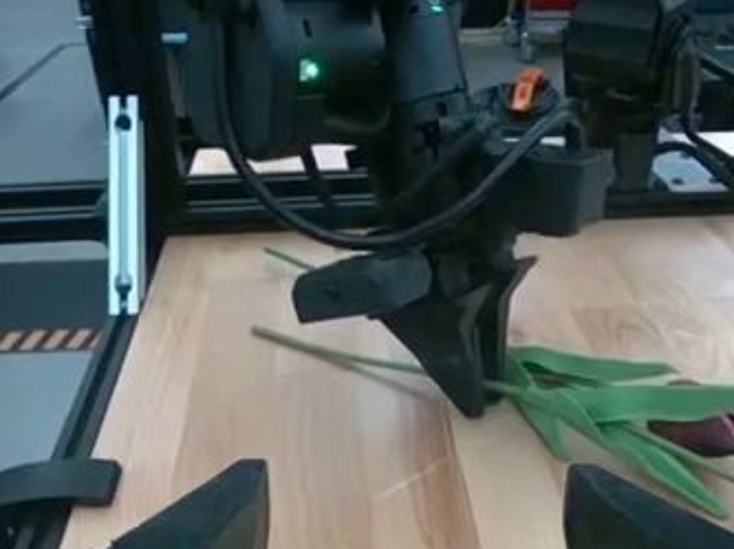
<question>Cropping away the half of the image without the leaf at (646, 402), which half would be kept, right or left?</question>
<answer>right</answer>
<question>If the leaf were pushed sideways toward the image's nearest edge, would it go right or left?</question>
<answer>right</answer>
